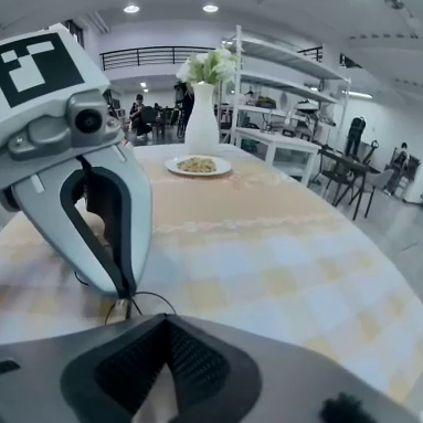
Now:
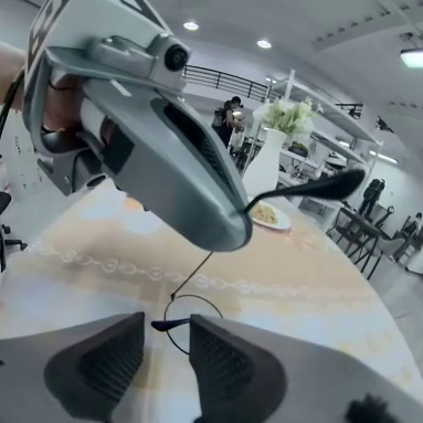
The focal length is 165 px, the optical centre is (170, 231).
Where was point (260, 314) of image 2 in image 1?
[159, 249]
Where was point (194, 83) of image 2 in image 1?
[151, 64]
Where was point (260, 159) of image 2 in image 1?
[194, 118]
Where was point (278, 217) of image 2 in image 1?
[218, 164]
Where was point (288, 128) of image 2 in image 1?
[212, 78]
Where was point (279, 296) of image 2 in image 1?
[190, 231]
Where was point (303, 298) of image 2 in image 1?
[222, 230]
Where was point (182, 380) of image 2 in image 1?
[70, 306]
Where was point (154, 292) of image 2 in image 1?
hidden
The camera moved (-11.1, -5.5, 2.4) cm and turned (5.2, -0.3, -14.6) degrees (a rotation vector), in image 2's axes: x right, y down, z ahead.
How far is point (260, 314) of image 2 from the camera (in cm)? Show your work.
In image 1: (159, 249)
Lens distortion: too large to triangulate
Depth ≈ 15.1 cm
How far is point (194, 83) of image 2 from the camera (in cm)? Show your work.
In image 1: (151, 64)
Lens distortion: too large to triangulate
Depth ≈ 405.3 cm
